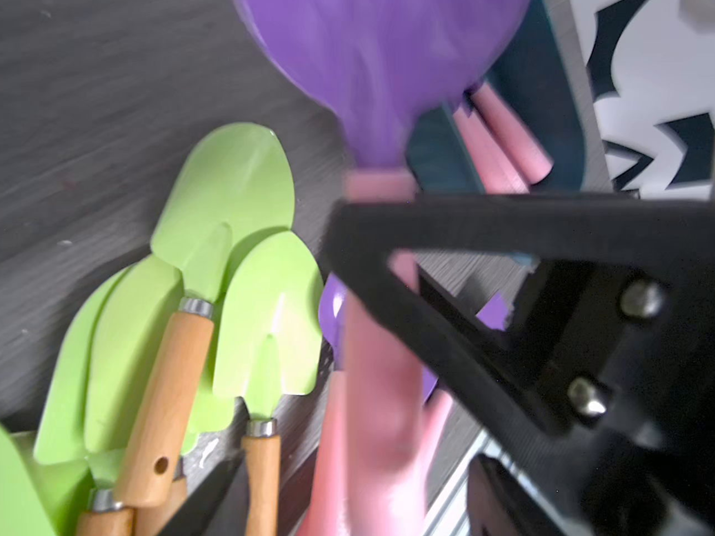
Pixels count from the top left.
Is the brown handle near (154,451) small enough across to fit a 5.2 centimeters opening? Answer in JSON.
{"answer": true}
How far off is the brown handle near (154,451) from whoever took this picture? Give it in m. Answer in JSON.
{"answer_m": 0.161}
